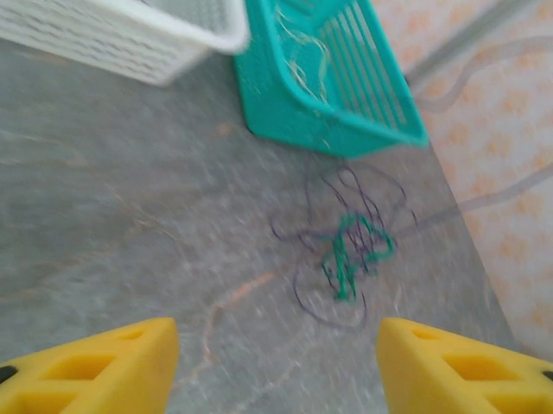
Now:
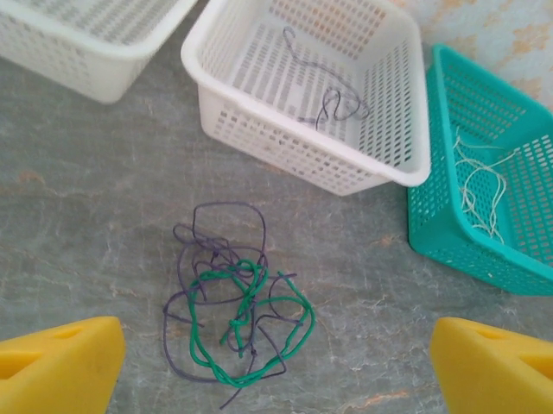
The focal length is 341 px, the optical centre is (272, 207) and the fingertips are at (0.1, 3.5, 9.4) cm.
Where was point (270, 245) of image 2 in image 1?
[74, 160]
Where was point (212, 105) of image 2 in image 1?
out of view
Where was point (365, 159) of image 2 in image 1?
[167, 20]
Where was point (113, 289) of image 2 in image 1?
out of view
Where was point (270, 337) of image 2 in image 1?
[105, 268]
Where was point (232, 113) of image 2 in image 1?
out of view
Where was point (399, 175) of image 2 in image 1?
[214, 39]
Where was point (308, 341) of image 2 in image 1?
[155, 257]
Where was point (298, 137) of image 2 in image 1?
out of view
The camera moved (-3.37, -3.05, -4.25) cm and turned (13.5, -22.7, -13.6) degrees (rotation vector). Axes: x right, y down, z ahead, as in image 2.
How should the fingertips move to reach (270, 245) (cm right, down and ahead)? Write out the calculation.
Same point in image 1: (74, 160)
Lens distortion: small
Corrected for the turn = (74, 160) rotated by (-13.5, 22.7, 13.6) degrees = (233, 218)
Shift in x = 233 - 270 = -37 px
Pixels from centre = 233 - 272 = -39 px
Depth = (focal length * move right - pixels from centre * move ahead) / shift = (341 * (-3.37) - (-39) * (-4.25)) / (-37) = (-1149.17 - 165.75) / (-37) = -1314.92 / (-37) = 35.5 cm
Right of the camera = (x - centre x) * depth / focal length = (270 - 272) * 35.5 / 341 = -0.2 cm
Down from the camera = (y - centre y) * depth / focal length = (245 - 207) * 35.5 / 341 = 4.0 cm
From the fingertips = (right, down, depth) - fingertips = (-0.2, 4.0, 35.5) - (0.1, 3.5, 9.4) = (-0.3, 0.5, 26.1) cm
If I closed now, would that point be between the fingertips? no
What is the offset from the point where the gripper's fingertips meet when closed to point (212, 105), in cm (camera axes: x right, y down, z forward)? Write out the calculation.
Same point in image 1: out of view, so can't triangulate
Depth by eye ~ 31.6 cm
Right of the camera = (x - centre x) * depth / focal length = (212 - 272) * 31.6 / 341 = -5.6 cm
Down from the camera = (y - centre y) * depth / focal length = (105 - 207) * 31.6 / 341 = -9.5 cm
From the fingertips = (right, down, depth) - fingertips = (-5.6, -9.5, 31.6) - (0.1, 3.5, 9.4) = (-5.7, -13.0, 22.2) cm
If I closed now, would that point be between the fingertips? no
